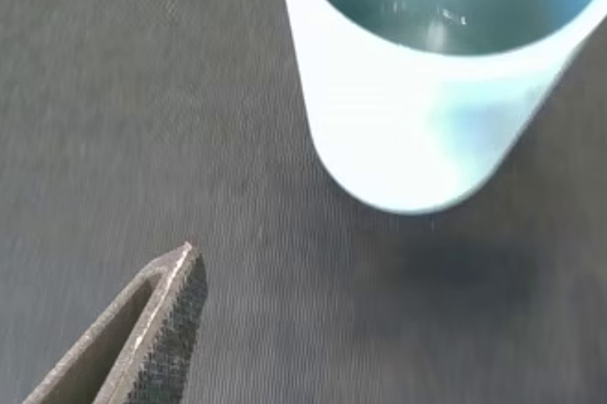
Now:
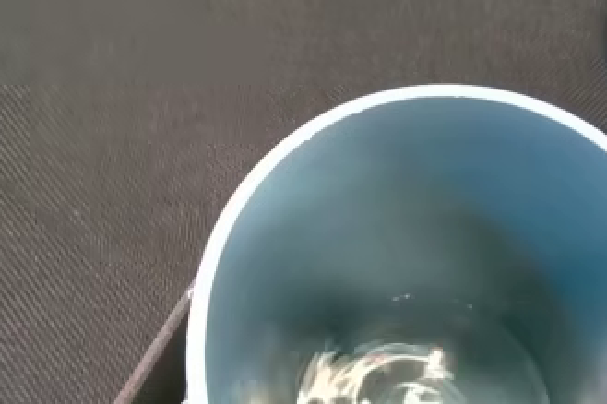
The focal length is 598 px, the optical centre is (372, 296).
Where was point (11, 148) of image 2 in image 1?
out of view
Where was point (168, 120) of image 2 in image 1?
out of view
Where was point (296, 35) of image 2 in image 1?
out of view
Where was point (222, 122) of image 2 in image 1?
out of view
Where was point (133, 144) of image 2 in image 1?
out of view
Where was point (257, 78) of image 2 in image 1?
out of view
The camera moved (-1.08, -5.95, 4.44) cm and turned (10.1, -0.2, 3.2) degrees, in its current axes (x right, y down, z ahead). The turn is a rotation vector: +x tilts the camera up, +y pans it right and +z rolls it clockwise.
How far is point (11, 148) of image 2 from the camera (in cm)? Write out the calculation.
Same point in image 1: out of view, so can't triangulate
Depth by eye ~ 20.5 cm
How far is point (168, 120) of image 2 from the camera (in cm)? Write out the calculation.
Same point in image 1: out of view, so can't triangulate
Depth by eye ~ 21.0 cm
